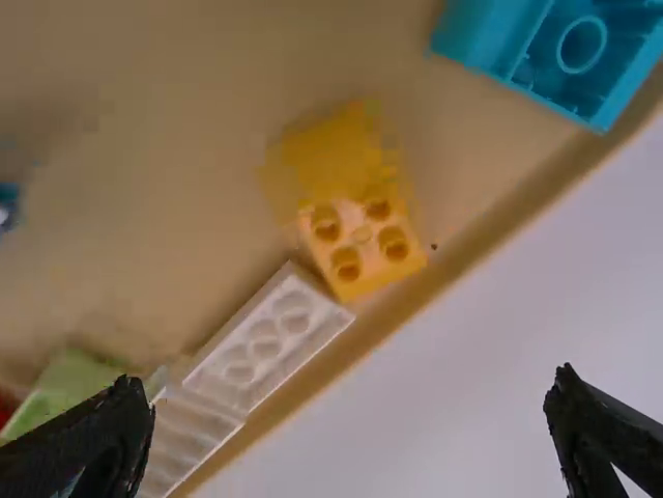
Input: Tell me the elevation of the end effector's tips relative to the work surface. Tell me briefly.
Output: To bring its tips level with the work surface, the hand must descend 2.3 in.
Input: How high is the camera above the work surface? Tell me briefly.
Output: The camera is 4.8 in above the work surface.
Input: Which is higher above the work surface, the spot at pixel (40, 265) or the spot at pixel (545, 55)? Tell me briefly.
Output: The one that's higher is the spot at pixel (545, 55).
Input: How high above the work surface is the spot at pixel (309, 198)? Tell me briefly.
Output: Measured up from the work surface, the spot at pixel (309, 198) is at 0.7 in.
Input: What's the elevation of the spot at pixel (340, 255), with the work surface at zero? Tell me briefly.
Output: Measured up from the work surface, the spot at pixel (340, 255) is at 0.7 in.
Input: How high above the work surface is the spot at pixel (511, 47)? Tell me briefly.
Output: The spot at pixel (511, 47) is 0.8 in above the work surface.
